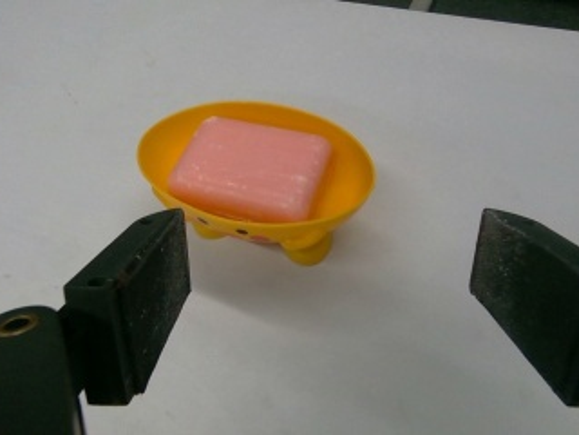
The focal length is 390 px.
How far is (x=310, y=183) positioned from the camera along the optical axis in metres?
0.190

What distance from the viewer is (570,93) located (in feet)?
0.882

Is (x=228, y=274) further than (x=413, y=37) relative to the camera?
No

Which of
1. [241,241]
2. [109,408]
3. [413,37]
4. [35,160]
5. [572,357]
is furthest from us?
[413,37]

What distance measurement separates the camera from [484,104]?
0.273m

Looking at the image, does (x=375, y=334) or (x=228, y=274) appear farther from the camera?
(x=228, y=274)

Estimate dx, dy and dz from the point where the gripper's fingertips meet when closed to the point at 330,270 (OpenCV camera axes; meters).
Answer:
(0.012, 0.024, 0.110)

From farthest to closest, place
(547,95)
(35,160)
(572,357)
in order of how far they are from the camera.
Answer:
(35,160), (547,95), (572,357)

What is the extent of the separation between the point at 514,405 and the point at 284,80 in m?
0.259

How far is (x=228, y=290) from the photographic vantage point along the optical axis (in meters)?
0.223

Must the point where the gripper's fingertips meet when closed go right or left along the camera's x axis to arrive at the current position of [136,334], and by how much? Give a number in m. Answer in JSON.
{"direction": "left", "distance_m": 0.039}

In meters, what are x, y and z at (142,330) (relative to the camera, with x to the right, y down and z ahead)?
(-0.028, 0.021, 0.075)

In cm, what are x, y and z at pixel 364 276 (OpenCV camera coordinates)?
(4.2, 3.3, 21.8)

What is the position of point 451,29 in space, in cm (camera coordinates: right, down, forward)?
(13.4, -15.5, 32.0)

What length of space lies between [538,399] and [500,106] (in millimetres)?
190

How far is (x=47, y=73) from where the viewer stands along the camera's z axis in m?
0.354

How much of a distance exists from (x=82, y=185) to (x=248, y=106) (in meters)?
0.142

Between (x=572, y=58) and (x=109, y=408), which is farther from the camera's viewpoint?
(x=572, y=58)

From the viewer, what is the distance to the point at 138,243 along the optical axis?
0.266 ft

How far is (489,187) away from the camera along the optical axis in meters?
0.237

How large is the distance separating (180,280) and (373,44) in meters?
0.291

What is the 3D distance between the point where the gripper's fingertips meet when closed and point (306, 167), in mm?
87

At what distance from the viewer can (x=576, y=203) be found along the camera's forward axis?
22.5cm

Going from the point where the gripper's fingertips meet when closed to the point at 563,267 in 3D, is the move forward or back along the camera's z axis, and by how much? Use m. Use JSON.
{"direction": "back", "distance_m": 0.040}

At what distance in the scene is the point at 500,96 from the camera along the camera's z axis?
10.81 inches

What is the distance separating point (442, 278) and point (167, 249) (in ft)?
0.550

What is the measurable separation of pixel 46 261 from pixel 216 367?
13.4cm
